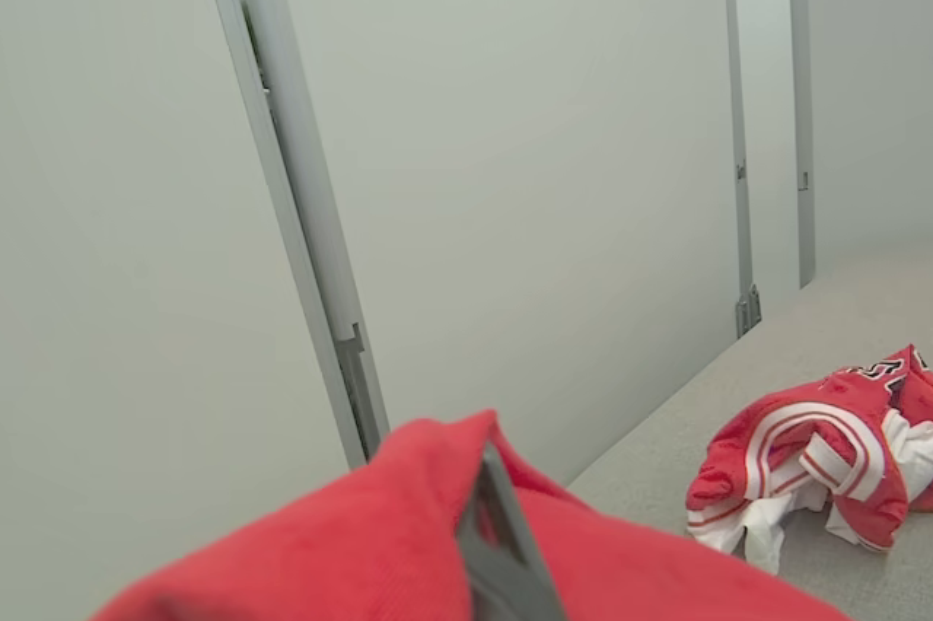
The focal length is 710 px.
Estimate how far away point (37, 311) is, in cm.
55.5
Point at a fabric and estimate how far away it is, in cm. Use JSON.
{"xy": [853, 442], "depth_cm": 44.8}
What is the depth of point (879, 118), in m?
1.26
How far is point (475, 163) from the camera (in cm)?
90.2
